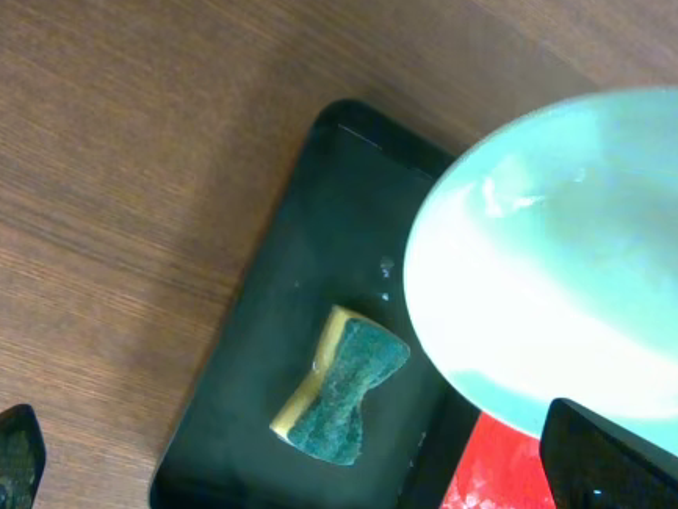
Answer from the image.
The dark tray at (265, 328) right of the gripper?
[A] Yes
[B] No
B
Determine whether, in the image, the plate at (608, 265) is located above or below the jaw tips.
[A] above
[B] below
A
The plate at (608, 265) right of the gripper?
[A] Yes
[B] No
A
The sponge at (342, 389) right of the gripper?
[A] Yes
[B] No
A
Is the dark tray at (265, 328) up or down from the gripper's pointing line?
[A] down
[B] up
A
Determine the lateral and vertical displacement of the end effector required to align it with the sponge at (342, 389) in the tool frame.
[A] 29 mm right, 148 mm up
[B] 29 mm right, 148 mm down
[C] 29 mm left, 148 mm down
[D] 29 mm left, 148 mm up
B
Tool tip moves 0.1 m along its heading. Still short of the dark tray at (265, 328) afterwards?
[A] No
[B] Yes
B
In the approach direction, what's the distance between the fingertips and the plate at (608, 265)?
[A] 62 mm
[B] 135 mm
B
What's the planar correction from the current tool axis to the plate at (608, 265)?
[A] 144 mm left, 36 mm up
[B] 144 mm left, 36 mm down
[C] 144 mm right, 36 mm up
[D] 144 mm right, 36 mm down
D
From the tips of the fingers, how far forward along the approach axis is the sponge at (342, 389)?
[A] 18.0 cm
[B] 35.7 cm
A
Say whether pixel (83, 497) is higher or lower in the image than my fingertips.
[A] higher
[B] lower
B
